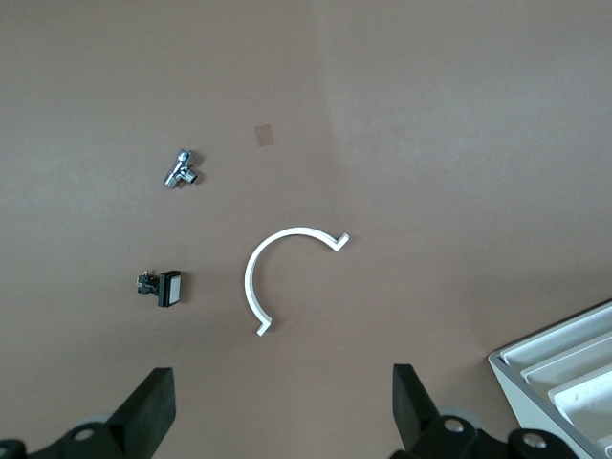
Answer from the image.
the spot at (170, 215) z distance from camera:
22.1 inches.
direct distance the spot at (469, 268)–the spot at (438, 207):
4.1 inches.
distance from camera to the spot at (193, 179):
21.5 inches.
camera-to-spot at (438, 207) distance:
21.6 inches.
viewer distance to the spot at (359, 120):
21.2 inches.
